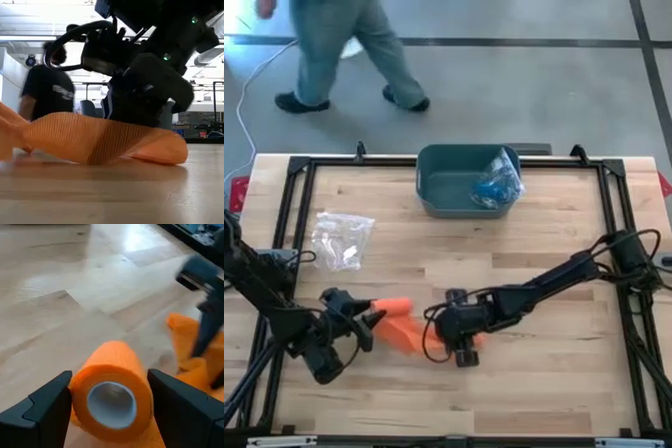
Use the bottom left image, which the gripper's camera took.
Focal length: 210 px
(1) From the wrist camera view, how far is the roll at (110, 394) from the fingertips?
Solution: The roll at (110, 394) is 1.8 centimeters away.
